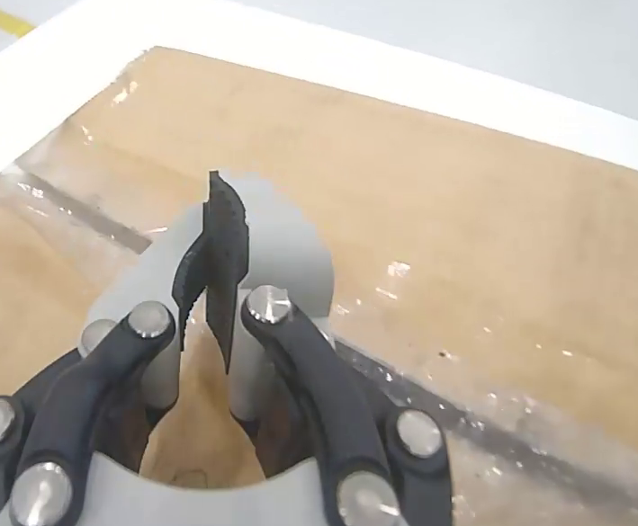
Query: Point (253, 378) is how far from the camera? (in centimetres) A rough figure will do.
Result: Roughly 9 cm
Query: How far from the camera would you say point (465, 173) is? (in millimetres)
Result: Roughly 184 mm
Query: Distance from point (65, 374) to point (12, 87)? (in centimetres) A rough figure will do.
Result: Roughly 58 cm
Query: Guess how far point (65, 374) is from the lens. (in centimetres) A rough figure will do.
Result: Roughly 7 cm
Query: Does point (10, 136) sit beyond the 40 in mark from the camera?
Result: Nope
